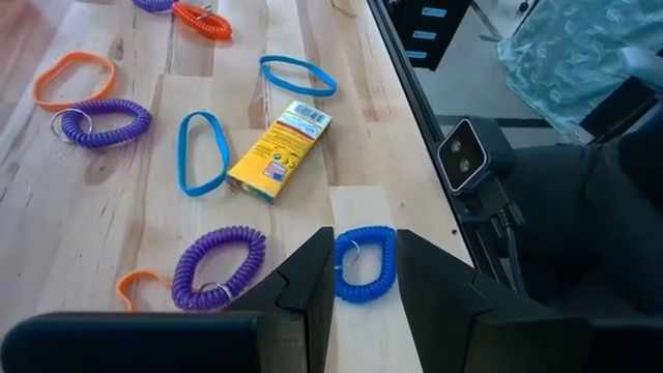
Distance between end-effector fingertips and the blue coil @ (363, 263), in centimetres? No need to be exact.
11 cm
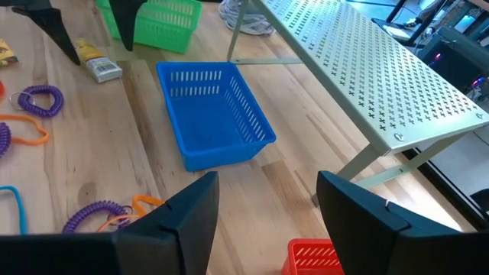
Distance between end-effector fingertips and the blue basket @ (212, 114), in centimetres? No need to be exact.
27 cm
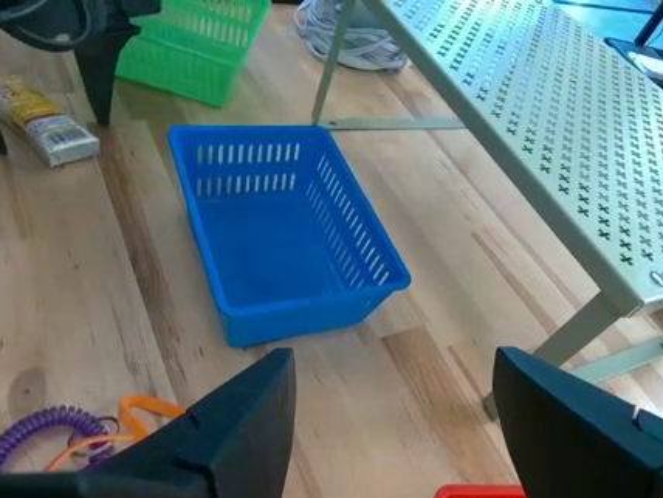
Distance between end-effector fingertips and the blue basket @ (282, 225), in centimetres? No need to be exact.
28 cm
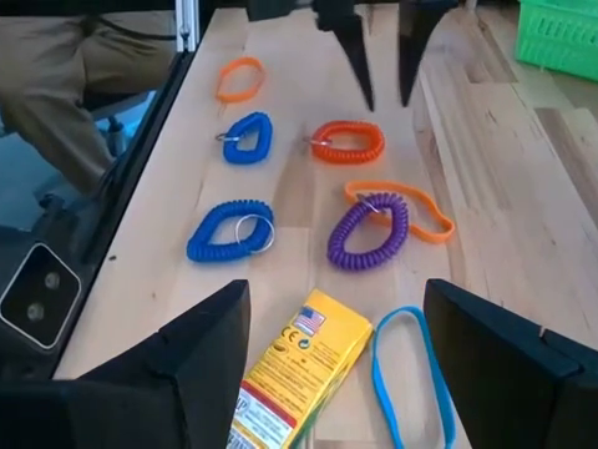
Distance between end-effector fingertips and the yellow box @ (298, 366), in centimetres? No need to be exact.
10 cm
